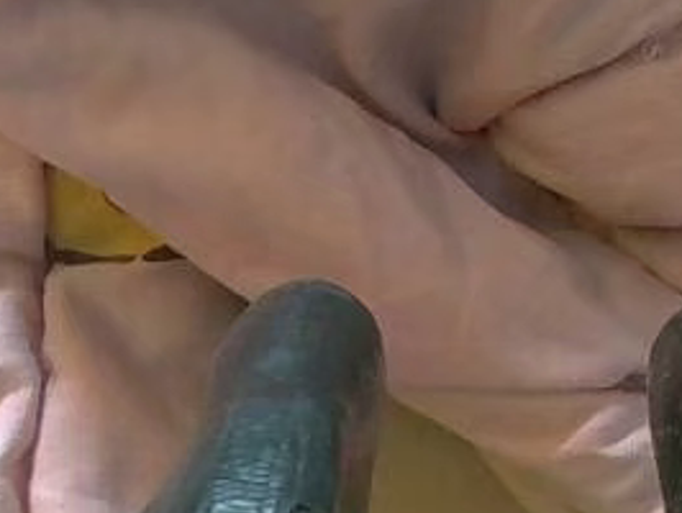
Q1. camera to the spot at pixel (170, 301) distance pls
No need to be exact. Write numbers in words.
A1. eight inches

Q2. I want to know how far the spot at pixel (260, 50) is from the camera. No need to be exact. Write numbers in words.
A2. seven inches

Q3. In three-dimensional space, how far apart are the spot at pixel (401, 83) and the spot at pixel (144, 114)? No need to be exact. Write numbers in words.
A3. two inches

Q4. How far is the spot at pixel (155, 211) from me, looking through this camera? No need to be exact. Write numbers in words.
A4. seven inches

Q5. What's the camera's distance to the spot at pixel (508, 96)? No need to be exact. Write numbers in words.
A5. seven inches

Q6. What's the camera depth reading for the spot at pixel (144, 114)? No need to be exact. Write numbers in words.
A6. seven inches

